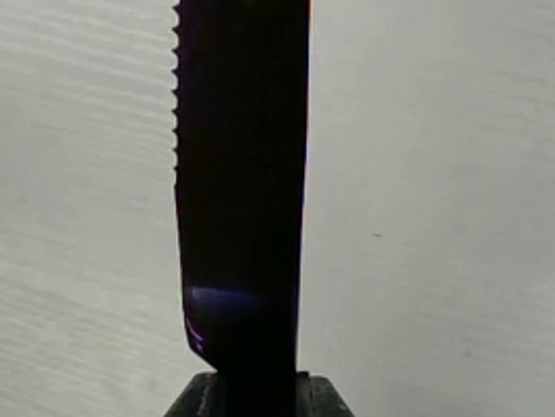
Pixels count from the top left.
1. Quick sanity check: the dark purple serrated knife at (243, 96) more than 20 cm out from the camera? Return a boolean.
false
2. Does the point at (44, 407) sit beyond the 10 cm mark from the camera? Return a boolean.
true
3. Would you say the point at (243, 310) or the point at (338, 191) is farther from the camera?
That would be the point at (338, 191).
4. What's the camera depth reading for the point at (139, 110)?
About 23.6 cm.
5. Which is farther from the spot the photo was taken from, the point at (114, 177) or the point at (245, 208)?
The point at (114, 177), I'd say.
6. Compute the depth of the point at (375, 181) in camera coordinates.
23.0 cm or so.
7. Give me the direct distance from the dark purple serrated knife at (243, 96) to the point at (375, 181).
My estimate is 11.4 cm.
